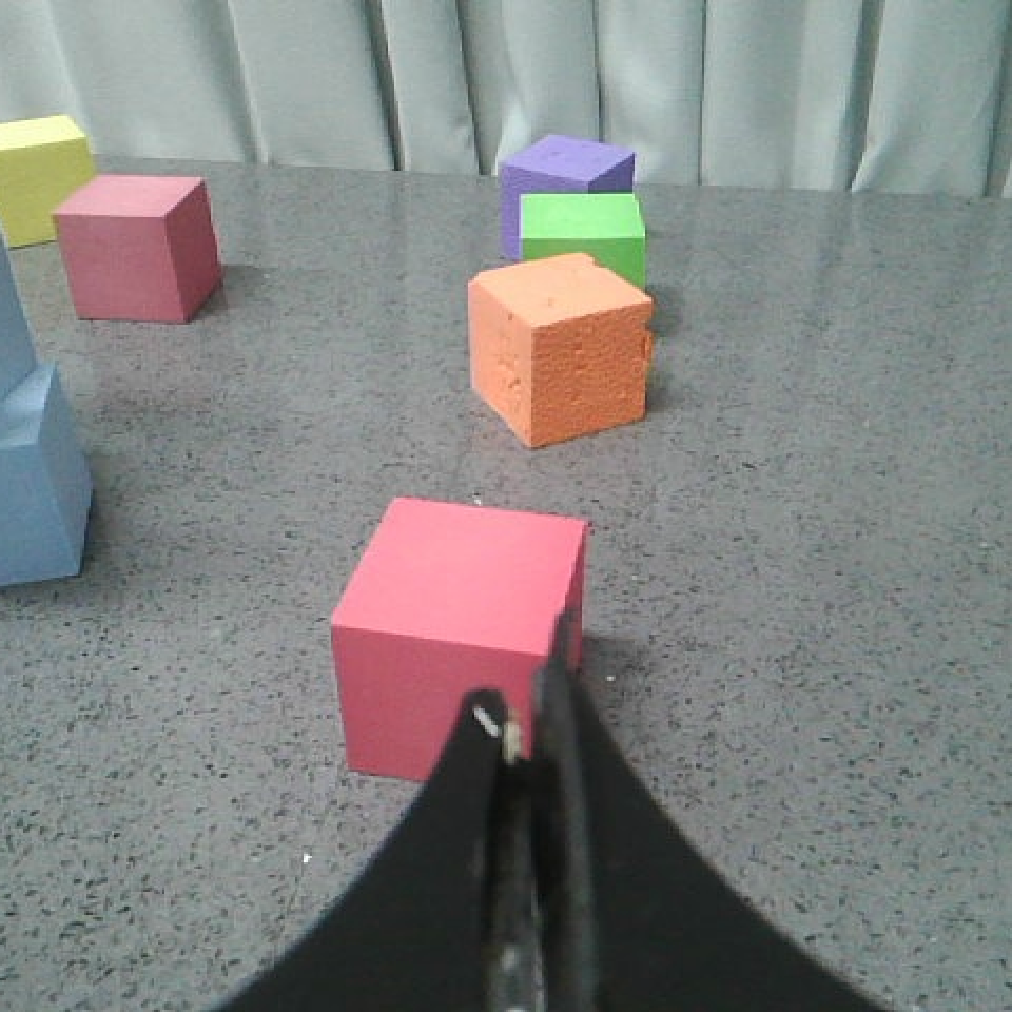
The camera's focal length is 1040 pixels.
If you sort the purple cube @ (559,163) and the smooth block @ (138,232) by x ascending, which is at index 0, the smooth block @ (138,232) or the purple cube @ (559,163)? the smooth block
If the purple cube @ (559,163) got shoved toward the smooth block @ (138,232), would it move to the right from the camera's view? no
